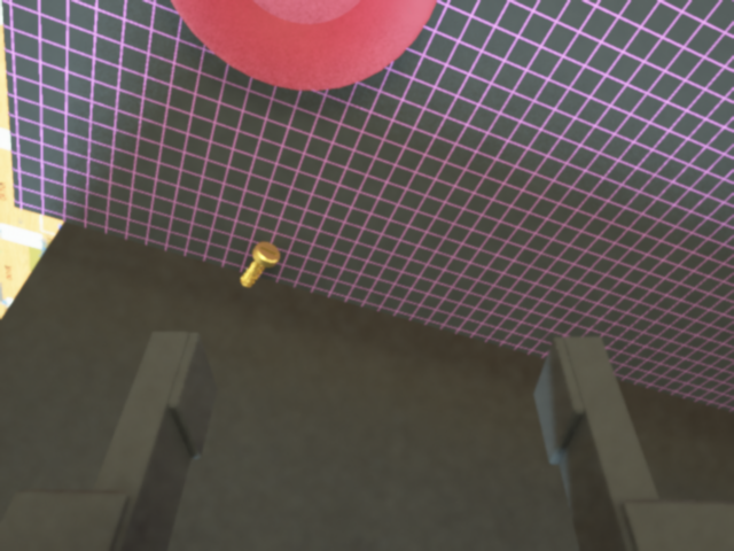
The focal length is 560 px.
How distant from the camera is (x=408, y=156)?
1.184ft

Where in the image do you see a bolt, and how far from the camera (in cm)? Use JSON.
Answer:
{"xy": [263, 260], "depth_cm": 40.2}

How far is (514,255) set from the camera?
0.418m

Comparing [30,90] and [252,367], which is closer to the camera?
[30,90]

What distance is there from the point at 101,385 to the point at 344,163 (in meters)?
0.278

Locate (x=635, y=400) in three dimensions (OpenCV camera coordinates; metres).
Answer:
(0.337, 0.156, 0.706)

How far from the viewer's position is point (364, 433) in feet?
1.724

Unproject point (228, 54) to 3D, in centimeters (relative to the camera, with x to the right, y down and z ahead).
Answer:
(-7.4, -11.8, 30.0)

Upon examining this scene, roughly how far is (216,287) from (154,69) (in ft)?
0.935

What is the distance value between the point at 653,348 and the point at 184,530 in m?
0.410

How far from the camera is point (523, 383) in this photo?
650 mm

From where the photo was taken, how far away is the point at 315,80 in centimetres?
31.0

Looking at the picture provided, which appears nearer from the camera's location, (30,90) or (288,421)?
(30,90)

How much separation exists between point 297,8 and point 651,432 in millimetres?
630

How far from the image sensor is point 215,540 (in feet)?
1.366

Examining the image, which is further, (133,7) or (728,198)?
(728,198)

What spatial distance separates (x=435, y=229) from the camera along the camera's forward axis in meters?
0.402

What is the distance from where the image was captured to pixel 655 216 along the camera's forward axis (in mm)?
389
